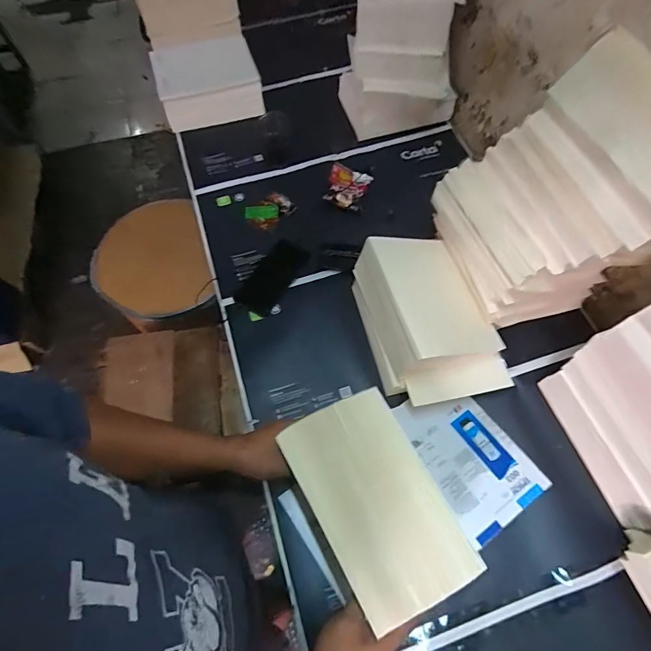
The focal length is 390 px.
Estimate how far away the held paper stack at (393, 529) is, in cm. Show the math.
Edge pixels: (318, 409), (435, 606)
Physical size ~ 24.6 cm
Size in the image = sqrt((435 - 318)**2 + (606 - 409)**2) = 229 px
Distance from the camera = focal length * physical size / size in the image = 390 * 24.6 / 229 = 41.9 cm
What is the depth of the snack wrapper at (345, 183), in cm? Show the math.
Edge pixels: (329, 175), (367, 190)
Physical size ~ 8.6 cm
Size in the image = sqrt((367 - 329)**2 + (190 - 175)**2) = 41 px
Distance from the camera = focal length * physical size / size in the image = 390 * 8.6 / 41 = 81.8 cm
